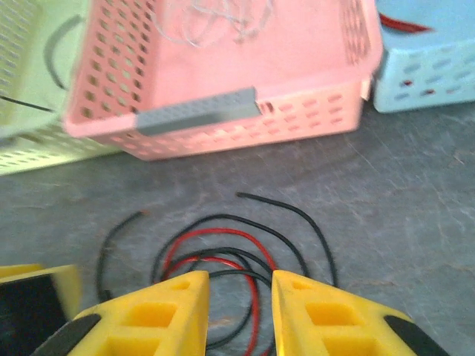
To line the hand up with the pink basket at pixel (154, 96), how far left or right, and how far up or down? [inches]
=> left: 3, up: 1
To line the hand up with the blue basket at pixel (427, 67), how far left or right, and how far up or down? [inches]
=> right: 4, up: 2
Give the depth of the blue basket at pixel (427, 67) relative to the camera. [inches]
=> 6
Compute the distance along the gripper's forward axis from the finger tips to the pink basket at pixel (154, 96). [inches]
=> 9
